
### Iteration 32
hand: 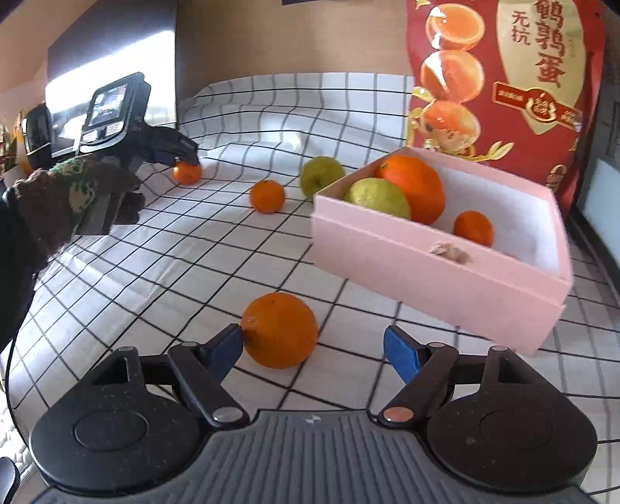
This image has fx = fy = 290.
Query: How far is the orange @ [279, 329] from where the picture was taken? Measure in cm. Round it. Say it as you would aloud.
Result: fifteen centimetres

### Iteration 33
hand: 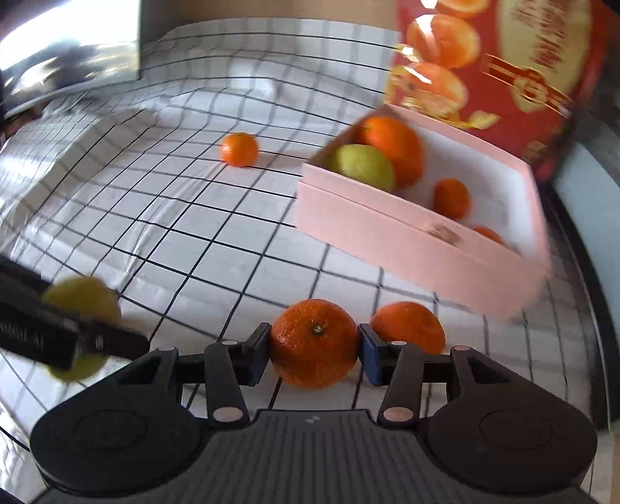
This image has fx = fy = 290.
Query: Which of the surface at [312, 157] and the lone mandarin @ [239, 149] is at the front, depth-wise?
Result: the surface at [312, 157]
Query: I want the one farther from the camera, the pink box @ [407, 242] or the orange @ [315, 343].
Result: the pink box
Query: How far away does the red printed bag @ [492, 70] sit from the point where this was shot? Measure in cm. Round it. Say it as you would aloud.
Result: twenty-two centimetres

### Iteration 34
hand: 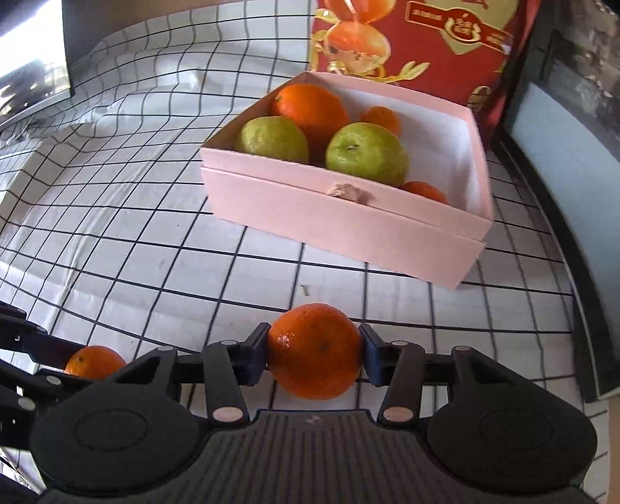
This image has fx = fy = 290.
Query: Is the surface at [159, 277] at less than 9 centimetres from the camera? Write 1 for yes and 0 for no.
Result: 0
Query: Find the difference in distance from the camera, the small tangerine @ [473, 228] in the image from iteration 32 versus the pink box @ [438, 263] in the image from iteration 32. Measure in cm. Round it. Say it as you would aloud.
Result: six centimetres
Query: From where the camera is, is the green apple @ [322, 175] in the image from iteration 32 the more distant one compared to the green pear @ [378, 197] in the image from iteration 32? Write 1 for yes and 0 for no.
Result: 1
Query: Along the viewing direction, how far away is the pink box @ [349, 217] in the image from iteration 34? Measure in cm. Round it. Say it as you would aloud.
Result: eighteen centimetres
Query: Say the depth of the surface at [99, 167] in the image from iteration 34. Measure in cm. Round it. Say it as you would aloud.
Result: twenty-eight centimetres
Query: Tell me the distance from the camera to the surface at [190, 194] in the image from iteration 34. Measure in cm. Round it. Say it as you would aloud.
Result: twenty-five centimetres
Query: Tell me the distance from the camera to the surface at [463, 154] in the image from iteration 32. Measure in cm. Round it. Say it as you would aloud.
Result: thirty centimetres
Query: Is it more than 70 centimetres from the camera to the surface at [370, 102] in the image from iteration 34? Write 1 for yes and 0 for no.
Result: 0
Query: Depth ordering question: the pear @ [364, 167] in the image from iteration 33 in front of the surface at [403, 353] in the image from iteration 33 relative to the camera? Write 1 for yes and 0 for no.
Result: 0
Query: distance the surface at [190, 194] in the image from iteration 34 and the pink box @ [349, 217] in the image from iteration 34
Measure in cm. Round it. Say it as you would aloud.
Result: fifteen centimetres
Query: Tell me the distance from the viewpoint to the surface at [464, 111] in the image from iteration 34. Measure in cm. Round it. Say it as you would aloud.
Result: twenty-five centimetres
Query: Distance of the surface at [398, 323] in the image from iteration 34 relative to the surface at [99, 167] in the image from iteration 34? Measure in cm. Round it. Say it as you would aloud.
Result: thirty-eight centimetres
